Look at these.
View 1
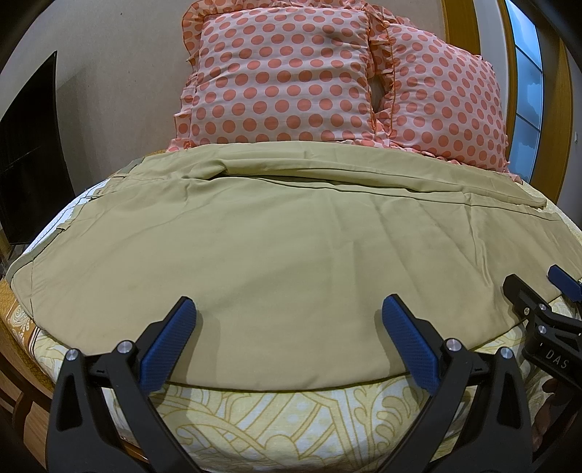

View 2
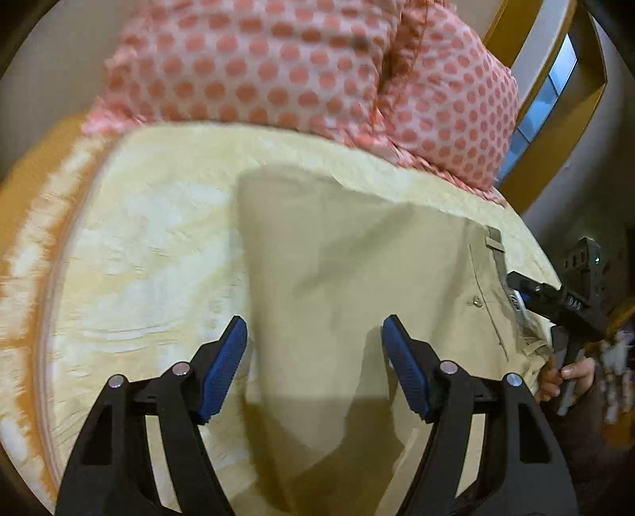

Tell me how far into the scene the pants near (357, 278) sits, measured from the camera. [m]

0.182

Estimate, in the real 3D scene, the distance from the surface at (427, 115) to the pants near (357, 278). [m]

0.396

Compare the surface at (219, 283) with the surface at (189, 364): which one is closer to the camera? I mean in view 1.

surface at (189, 364)

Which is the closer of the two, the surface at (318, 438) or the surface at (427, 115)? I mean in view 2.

surface at (318, 438)

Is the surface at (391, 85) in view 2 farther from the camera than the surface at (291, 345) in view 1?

yes

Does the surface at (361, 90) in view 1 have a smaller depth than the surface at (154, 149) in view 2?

no

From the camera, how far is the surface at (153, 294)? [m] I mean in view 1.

0.115

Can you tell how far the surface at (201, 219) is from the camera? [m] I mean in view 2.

0.178

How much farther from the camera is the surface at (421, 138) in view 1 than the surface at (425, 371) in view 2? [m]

0.326

